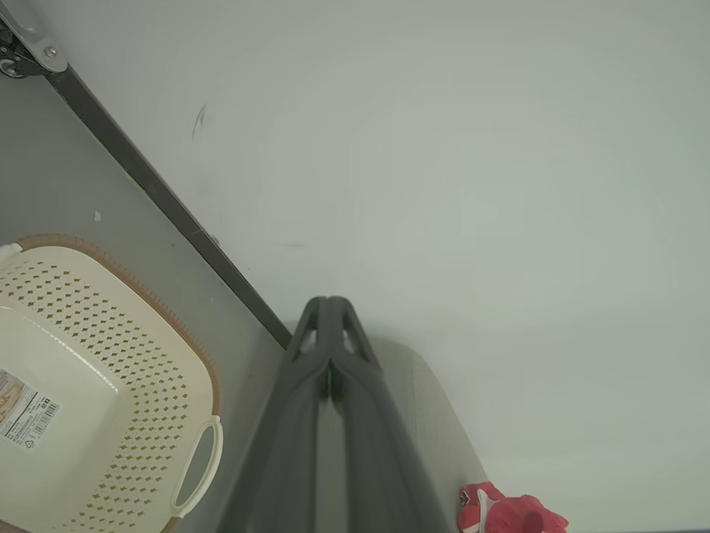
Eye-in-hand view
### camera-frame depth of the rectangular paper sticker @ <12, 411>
35.4 centimeters

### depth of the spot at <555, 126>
47.3 centimeters

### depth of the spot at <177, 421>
40.3 centimeters

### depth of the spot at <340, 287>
72.8 centimeters

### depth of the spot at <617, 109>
44.4 centimeters

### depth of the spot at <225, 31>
41.6 centimeters

